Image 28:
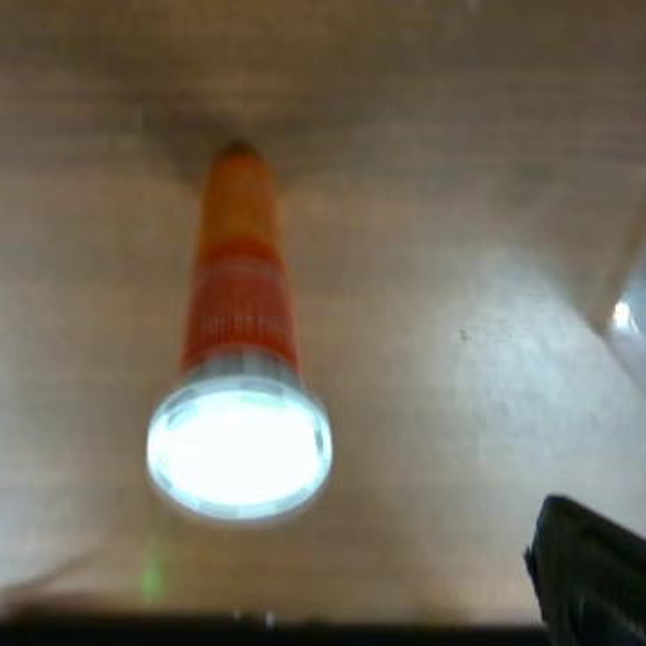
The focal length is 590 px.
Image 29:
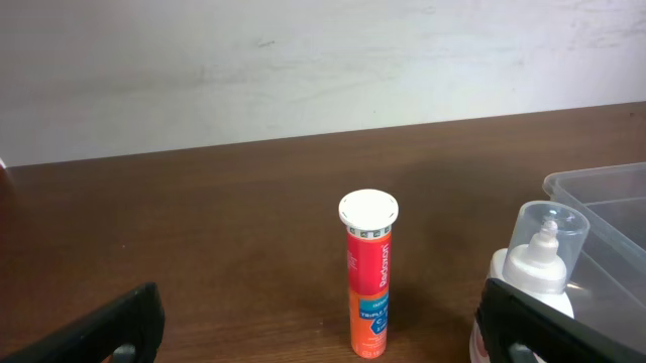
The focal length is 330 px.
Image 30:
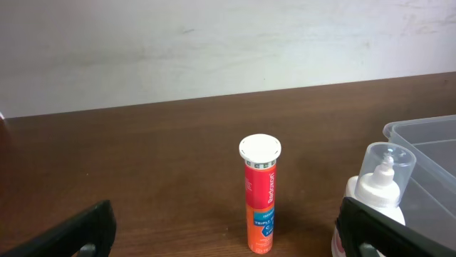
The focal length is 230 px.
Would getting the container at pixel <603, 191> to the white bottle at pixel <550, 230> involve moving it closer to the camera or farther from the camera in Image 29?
Closer
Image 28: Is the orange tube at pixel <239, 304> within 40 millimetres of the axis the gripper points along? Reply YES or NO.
YES
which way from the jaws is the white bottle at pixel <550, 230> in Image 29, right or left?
Right
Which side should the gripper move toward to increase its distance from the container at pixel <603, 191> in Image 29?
Left
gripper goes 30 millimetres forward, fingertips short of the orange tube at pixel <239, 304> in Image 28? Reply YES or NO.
YES
